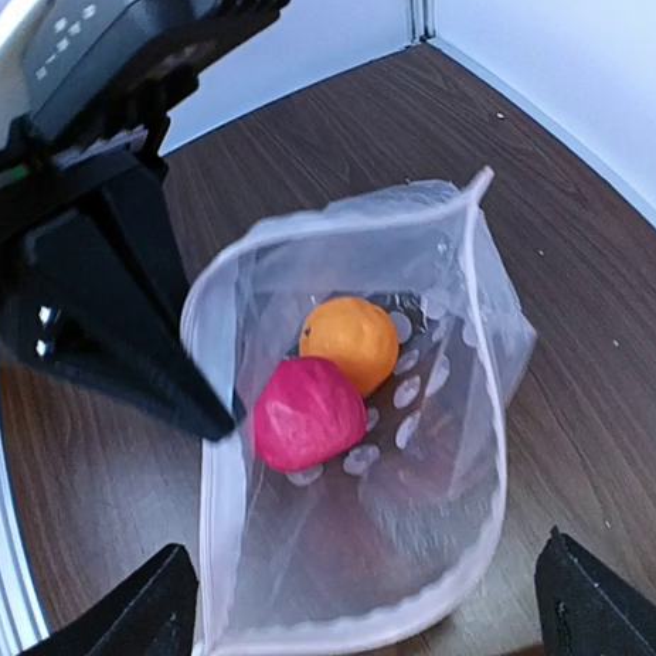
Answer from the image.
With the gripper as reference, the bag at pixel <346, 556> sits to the left.
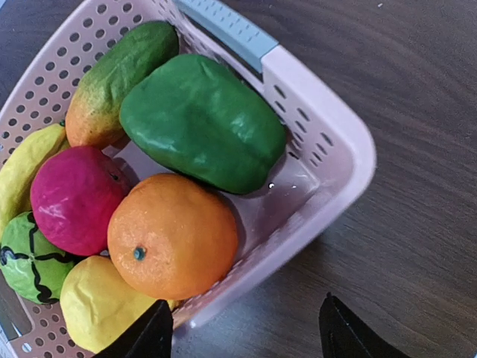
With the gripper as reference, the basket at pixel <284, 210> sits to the right.
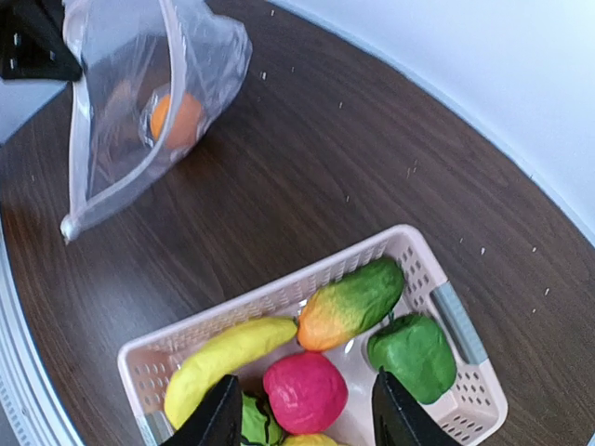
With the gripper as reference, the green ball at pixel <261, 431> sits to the left.
